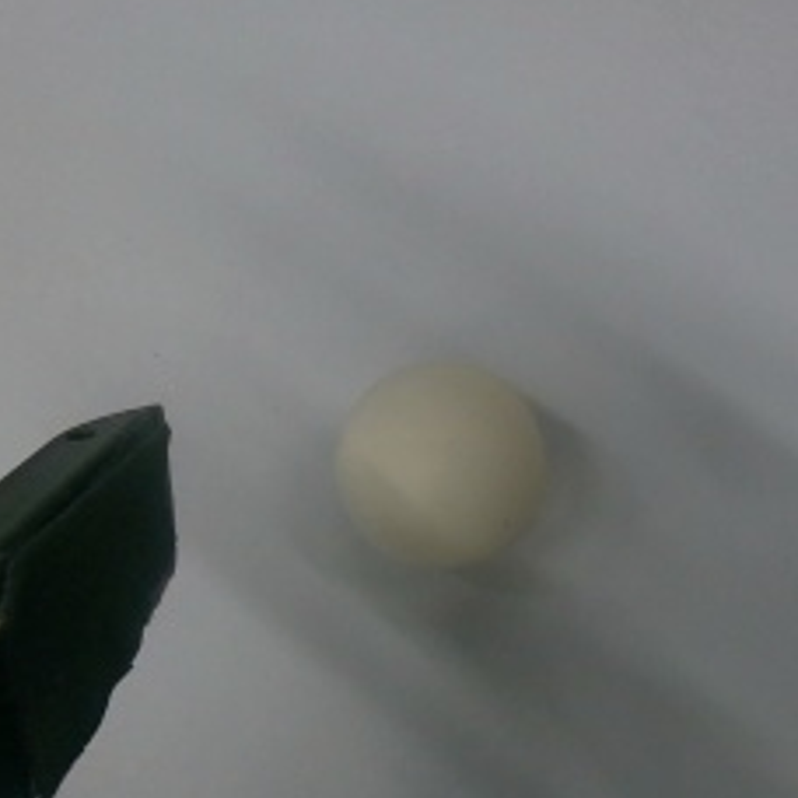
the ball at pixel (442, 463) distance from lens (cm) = 13.5
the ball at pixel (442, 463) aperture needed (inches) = 1.6
